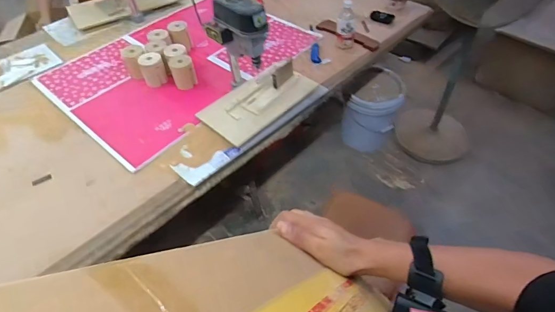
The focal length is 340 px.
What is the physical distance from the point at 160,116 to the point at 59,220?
1.395 ft

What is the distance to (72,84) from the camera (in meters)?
1.280

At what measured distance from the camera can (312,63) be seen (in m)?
1.286

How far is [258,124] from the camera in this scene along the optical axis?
106.7cm

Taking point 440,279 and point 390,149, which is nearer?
point 440,279

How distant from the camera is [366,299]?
38.8 centimetres

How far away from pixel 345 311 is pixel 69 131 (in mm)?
1100

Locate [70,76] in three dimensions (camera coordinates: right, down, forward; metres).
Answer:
(-0.771, -0.300, 1.305)

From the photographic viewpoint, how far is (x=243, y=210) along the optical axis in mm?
1635

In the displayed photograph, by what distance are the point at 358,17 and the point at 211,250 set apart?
4.652 ft

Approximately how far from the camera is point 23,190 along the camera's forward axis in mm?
995

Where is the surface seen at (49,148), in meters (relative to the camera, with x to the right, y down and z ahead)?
(-0.699, -0.023, 1.088)

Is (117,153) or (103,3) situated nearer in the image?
(117,153)

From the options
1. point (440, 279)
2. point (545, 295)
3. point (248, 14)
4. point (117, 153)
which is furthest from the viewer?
point (117, 153)

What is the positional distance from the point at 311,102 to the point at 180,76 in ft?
1.542

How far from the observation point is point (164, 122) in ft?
3.735

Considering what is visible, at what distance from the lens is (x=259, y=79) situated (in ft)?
3.664

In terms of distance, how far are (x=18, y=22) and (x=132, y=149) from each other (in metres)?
1.395

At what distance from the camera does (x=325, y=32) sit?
4.452 feet

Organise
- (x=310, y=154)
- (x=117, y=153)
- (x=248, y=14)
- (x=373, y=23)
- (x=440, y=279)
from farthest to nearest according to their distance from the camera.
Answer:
1. (x=310, y=154)
2. (x=373, y=23)
3. (x=117, y=153)
4. (x=248, y=14)
5. (x=440, y=279)

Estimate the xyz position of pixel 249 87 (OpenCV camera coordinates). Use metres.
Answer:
(-0.092, -0.227, 1.131)

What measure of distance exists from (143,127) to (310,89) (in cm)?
55.8

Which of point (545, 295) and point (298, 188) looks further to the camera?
point (298, 188)
